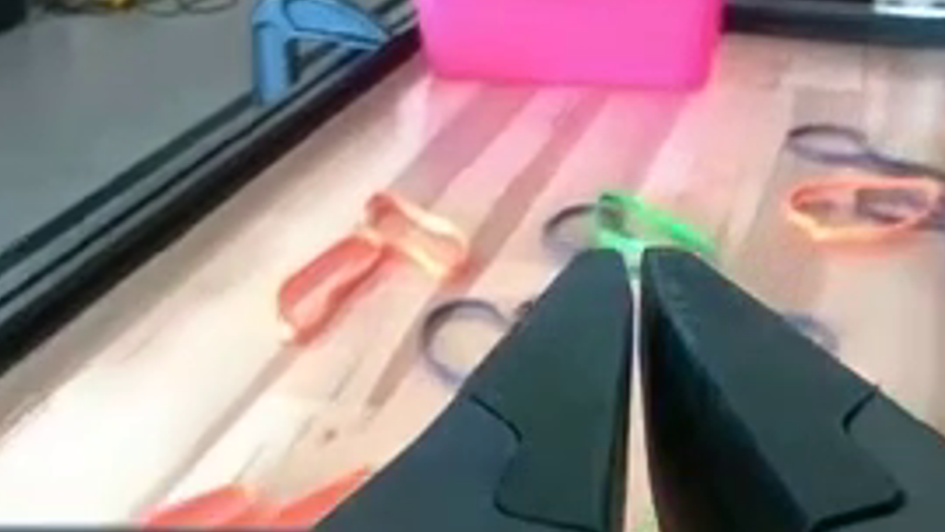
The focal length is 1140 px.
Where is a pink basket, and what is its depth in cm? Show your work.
Pixel: (596, 12)
Edges: (413, 3), (717, 12)
Apparent span = sqrt((717 - 413)^2 + (12 - 3)^2) = 304 px
True span: about 17.5 cm
Distance = focal length * true span / apparent span = 1140 * 17.5 / 304 = 65.6 cm
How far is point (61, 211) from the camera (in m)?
2.469
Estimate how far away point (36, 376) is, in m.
0.404
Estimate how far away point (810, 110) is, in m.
0.630
